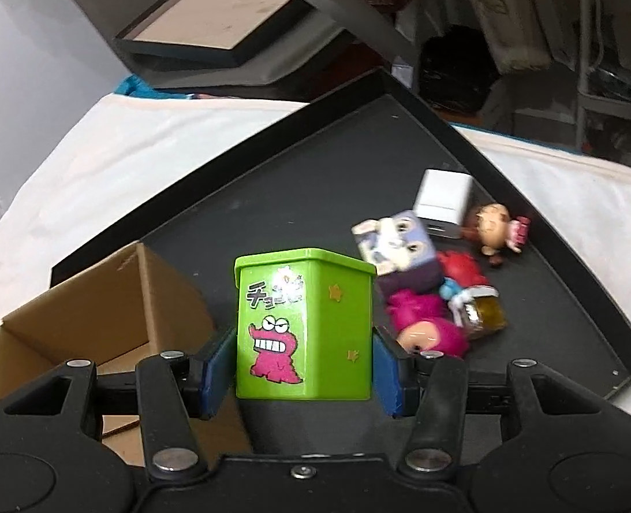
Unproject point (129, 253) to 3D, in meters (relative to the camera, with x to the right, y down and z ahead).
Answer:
(-0.131, -0.001, 0.284)

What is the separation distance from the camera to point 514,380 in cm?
8.2

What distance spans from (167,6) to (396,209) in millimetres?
783

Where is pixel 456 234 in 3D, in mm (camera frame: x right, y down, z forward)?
(103, -15, 303)

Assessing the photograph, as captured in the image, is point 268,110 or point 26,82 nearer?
point 268,110

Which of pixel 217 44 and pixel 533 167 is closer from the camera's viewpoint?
pixel 533 167

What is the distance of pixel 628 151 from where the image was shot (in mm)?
639

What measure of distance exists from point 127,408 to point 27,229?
64.5 cm

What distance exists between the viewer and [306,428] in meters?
0.27

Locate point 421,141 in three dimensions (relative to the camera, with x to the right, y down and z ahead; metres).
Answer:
(0.096, -0.102, 0.371)

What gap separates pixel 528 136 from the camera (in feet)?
2.95

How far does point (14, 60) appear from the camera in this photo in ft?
3.98

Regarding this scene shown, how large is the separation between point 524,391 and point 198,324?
9.61 inches

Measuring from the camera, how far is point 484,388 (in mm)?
88

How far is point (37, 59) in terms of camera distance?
1.29m

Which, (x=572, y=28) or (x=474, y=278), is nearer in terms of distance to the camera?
(x=474, y=278)

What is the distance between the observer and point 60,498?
44 millimetres

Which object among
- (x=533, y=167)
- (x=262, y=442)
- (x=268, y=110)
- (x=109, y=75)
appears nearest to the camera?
(x=262, y=442)

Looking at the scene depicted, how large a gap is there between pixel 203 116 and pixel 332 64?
0.26 m

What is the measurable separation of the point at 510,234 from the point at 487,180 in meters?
0.06

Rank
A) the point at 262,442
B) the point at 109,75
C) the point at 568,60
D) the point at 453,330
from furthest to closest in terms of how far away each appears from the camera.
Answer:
the point at 109,75 > the point at 568,60 > the point at 262,442 > the point at 453,330

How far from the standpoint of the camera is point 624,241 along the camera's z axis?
251 mm

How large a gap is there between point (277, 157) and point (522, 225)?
24.6 centimetres
